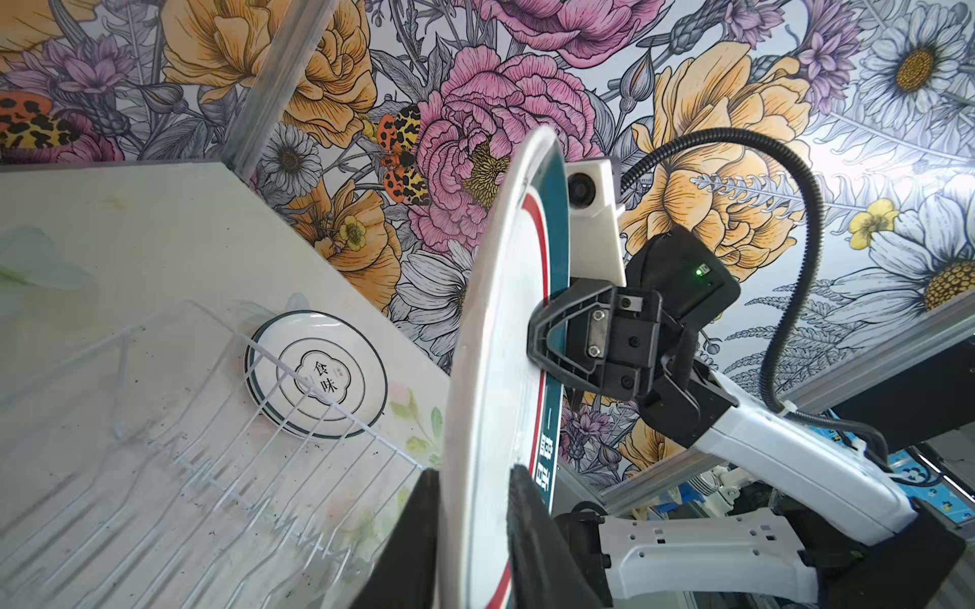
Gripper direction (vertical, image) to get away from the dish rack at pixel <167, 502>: up.
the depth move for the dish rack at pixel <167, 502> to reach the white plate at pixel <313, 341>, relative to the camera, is farther
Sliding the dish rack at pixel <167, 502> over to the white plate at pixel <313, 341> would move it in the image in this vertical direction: up.
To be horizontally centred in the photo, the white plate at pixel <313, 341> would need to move right.
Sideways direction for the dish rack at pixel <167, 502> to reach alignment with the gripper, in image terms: right.
